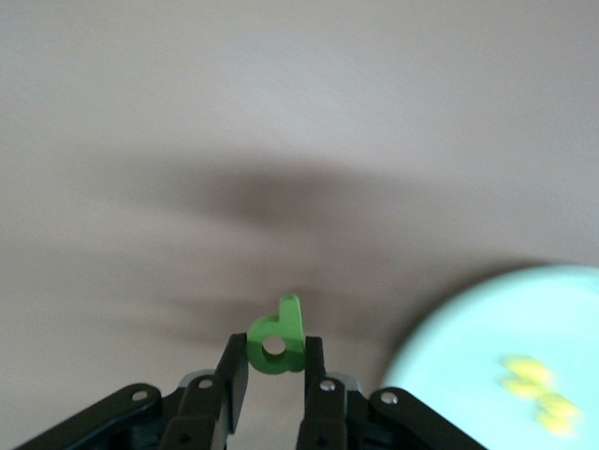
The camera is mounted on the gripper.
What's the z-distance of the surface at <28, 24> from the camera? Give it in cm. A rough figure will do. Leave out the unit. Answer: 19
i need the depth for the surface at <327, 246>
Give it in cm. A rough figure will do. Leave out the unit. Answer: 21
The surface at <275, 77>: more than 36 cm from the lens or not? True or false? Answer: false
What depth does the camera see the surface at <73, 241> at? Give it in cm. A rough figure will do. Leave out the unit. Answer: 21
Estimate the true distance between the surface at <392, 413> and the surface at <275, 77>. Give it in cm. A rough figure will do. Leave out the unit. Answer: 17
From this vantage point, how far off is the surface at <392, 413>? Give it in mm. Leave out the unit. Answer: 101
